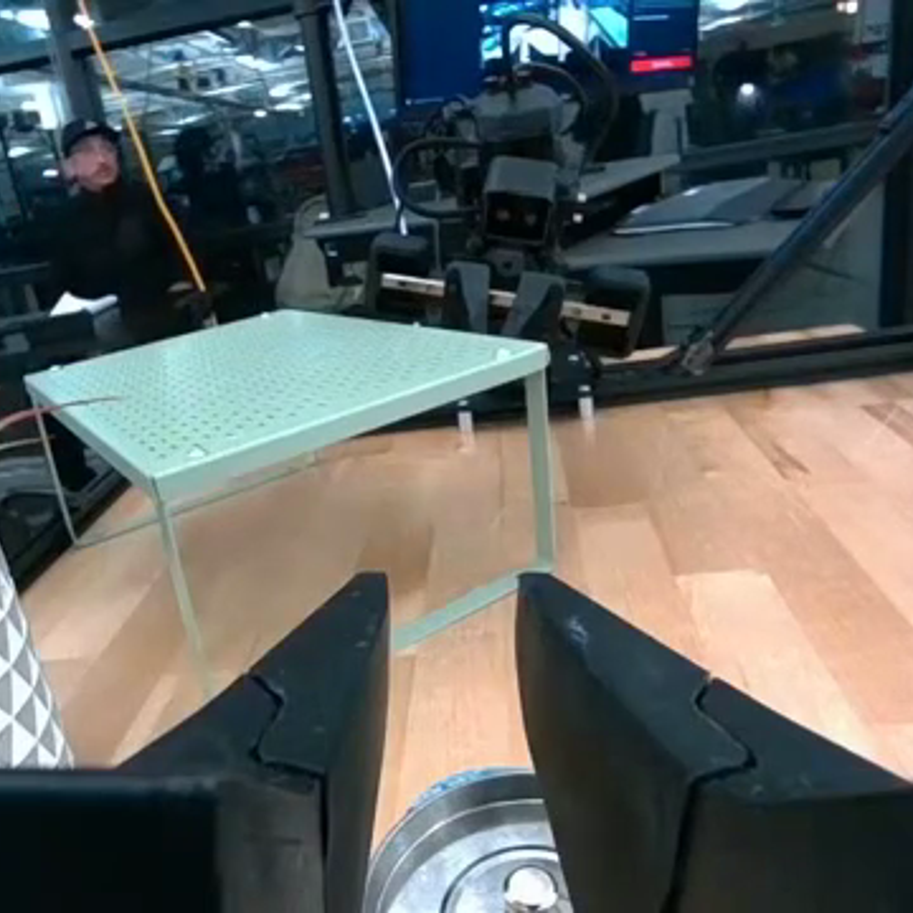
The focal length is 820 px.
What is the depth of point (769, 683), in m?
0.357
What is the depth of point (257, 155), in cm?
280.3
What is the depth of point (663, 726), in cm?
6.6
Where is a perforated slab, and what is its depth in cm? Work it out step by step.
Location: (244, 394)
Edges: (84, 442), (492, 337)
Apparent size = sqrt((492 - 84)**2 + (442 - 337)**2) = 421 px
Physical size ~ 22.7 cm
Distance = focal length * physical size / apparent size = 820 * 22.7 / 421 = 44.2 cm
